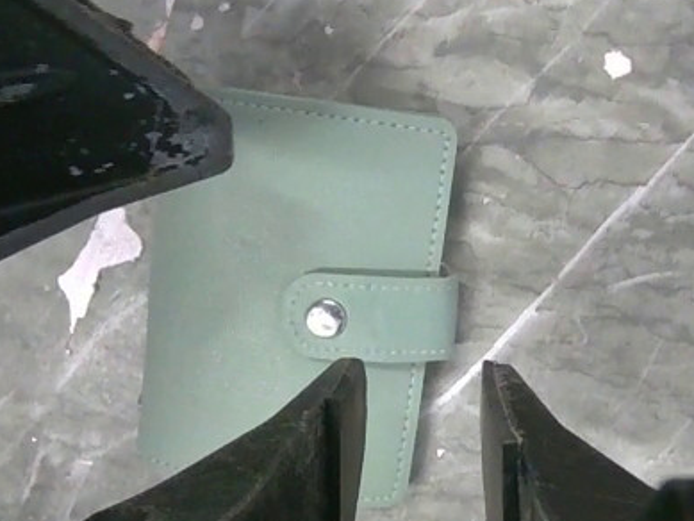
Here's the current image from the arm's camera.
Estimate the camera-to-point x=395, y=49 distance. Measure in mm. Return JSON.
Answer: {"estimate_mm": 207}
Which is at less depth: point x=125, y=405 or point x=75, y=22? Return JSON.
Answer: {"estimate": "point x=75, y=22"}
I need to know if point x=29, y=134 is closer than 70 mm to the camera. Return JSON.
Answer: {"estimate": false}
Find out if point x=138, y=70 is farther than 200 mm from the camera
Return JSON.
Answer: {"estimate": false}
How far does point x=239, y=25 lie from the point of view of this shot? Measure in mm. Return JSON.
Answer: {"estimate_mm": 215}
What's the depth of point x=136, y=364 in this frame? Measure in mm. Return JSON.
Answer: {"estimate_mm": 232}
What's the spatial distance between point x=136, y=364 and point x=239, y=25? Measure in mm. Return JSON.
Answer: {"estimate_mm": 100}
